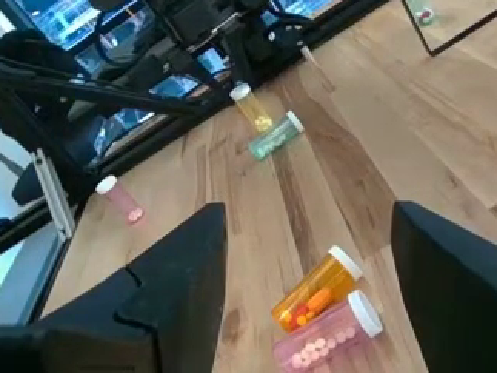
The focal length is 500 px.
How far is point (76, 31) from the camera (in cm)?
369.0
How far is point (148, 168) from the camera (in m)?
0.737
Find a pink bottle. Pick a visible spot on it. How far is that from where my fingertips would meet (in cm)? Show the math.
Where the fingertips would meet: at (318, 220), depth ≈ 10.9 cm
Pink bottle: at (346, 325), depth ≈ 30.3 cm
Ahead = object depth − fingertip depth = 30.3 − 10.9 = 19.4 cm
Right of the fingertips ≈ 3.6 cm
Down from the fingertips ≈ 9.7 cm
Total distance = √(ahead² + right² + down²) = √(19.4² + 3.6² + 9.7²) = 22.0 cm
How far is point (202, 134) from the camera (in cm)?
72.5
